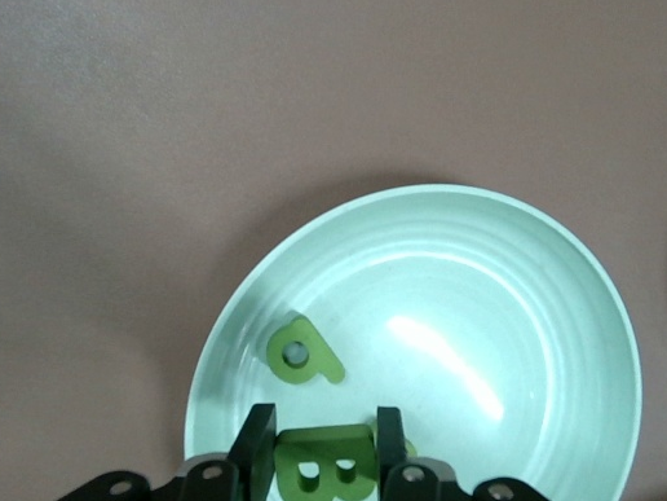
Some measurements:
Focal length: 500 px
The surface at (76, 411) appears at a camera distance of 8 inches.
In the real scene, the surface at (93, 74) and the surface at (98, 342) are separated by 4 inches, point to point.
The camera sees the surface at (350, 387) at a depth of 9 inches.
